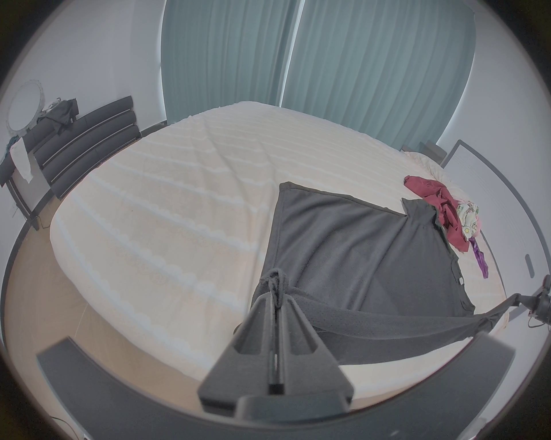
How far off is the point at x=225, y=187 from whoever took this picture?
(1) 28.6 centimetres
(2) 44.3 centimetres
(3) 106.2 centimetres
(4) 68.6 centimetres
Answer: 1
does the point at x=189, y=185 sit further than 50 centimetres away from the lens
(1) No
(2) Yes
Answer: 1
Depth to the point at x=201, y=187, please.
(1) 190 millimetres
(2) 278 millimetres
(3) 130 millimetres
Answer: 2
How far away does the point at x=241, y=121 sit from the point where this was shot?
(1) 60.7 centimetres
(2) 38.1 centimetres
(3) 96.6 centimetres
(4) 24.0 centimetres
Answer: 1
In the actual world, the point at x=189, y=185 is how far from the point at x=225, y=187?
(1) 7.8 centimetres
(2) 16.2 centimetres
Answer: 1
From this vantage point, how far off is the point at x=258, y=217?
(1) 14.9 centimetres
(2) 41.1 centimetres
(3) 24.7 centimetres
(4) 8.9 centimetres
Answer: 3
